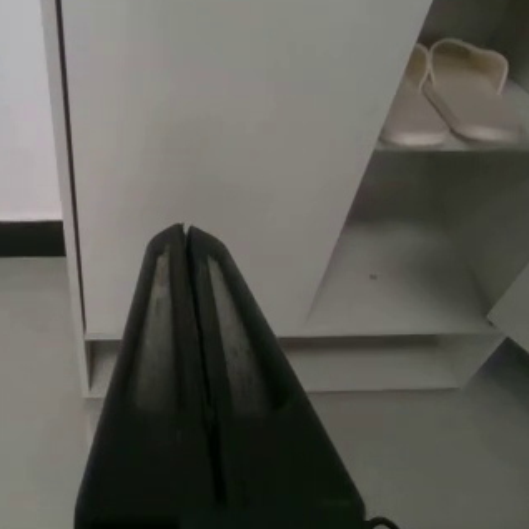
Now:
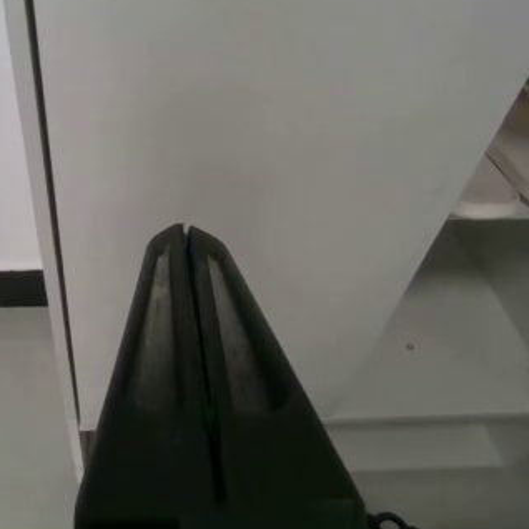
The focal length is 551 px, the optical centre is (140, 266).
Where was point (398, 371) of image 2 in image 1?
[361, 294]
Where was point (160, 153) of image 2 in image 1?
[157, 73]
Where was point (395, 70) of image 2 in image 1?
[329, 7]
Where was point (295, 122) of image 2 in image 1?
[258, 48]
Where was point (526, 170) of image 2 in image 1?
[457, 109]
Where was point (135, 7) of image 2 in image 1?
out of view
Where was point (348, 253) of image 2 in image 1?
[305, 164]
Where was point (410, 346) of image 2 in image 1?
[372, 275]
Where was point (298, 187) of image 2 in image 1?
[263, 103]
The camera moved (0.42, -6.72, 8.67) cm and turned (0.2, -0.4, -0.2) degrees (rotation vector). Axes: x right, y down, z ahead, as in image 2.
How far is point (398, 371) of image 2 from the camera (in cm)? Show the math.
In image 1: (361, 294)
Lens distortion: small
Corrected for the turn = (361, 294) rotated by (-0.2, 0.4, 0.2) degrees = (365, 297)
Shift in y = 297 - 371 = -74 px
Pixels from centre = 297 - 266 = 31 px
Depth = (focal length * move down - pixels from centre * move ahead) / shift = (551 * (-6.72) - 31 * 8.67) / (-74) = (-3702.72 - 268.77) / (-74) = -3971.49 / (-74) = 53.7 cm
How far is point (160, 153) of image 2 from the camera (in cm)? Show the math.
In image 1: (157, 73)
Lens distortion: small
Corrected for the turn = (157, 73) rotated by (-0.2, 0.4, 0.2) degrees = (161, 75)
Shift in y = 75 - 153 = -78 px
Pixels from centre = 75 - 266 = -191 px
Depth = (focal length * move down - pixels from centre * move ahead) / shift = (551 * (-6.72) - (-191) * 8.67) / (-78) = (-3702.72 - (-1655.97)) / (-78) = -2046.75 / (-78) = 26.2 cm
